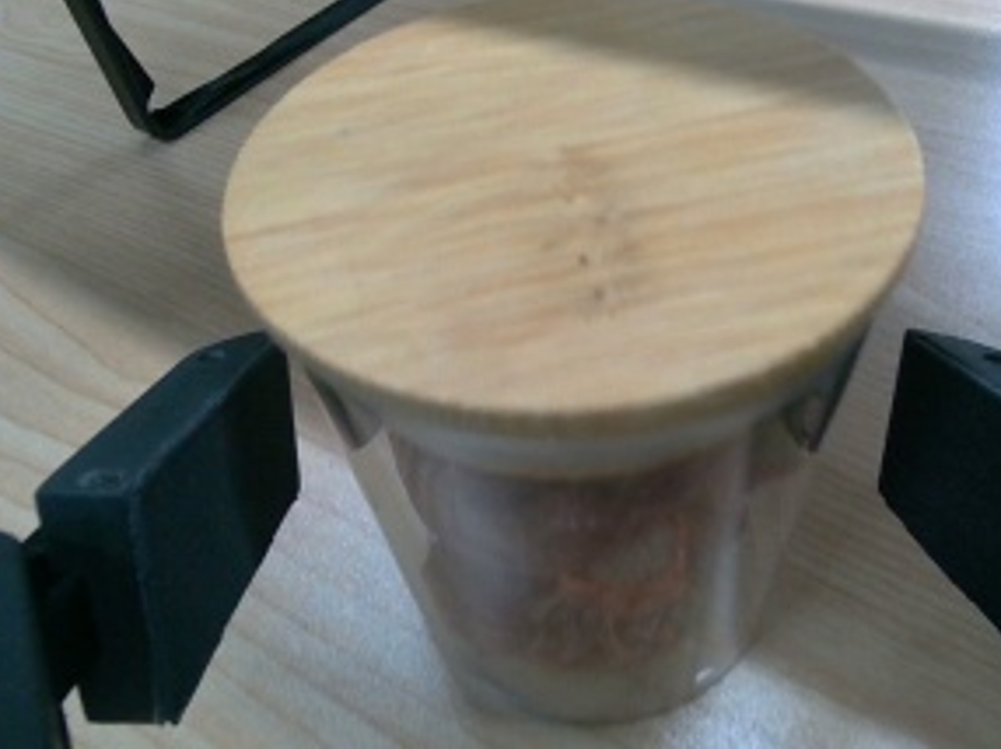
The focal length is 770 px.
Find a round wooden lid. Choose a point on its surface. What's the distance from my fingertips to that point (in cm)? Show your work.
Where the fingertips would meet: pixel (585, 375), depth ~ 11.2 cm
Round wooden lid: pixel (572, 201), depth ~ 7.0 cm
Ahead = object depth - fingertip depth = 7.0 - 11.2 = -4.2 cm
Right of the fingertips ~ -0.4 cm
Down from the fingertips ~ -1.9 cm
Straight-line distance = sqrt(ahead**2 + right**2 + down**2) = sqrt((-4.2)**2 + (-0.4)**2 + (-1.9)**2) = 4.6 cm
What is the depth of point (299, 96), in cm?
8.8
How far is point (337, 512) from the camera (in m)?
0.142
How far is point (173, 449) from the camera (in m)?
0.069
